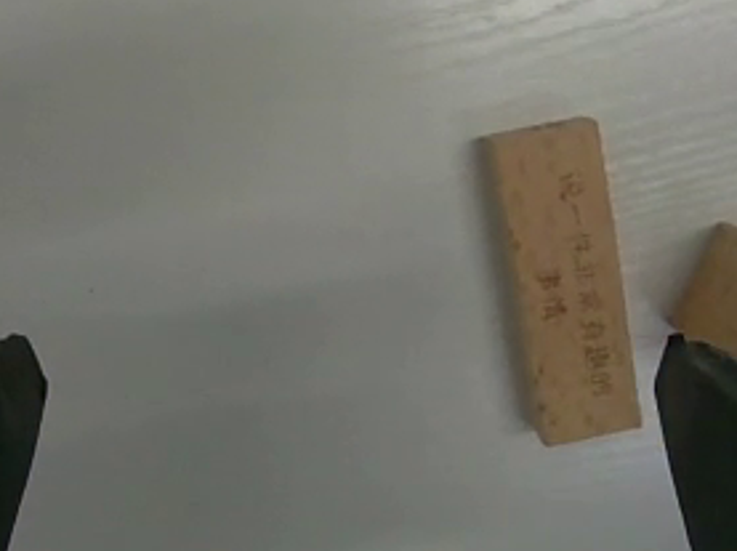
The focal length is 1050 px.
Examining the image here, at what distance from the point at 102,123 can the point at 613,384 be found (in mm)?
134

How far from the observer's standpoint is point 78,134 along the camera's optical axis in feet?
0.790

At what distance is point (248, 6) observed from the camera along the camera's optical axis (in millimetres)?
237

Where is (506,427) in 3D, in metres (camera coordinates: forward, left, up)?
(0.262, -0.035, -0.038)

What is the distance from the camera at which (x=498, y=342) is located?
0.843 feet

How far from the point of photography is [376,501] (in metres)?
0.264

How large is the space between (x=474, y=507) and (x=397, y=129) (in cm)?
9.8

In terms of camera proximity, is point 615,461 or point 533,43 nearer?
point 533,43

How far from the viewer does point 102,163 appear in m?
0.243

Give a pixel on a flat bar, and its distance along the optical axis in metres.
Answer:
(560, 278), 0.242 metres

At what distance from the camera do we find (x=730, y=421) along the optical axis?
11.6 centimetres

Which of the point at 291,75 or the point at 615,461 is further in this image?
the point at 615,461

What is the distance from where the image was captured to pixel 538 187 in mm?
237

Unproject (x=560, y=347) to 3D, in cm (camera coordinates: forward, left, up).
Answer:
(24.5, -4.5, -1.7)

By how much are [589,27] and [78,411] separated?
0.153 meters

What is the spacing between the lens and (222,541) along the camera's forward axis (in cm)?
26.4

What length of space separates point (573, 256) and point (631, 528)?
7.8 centimetres
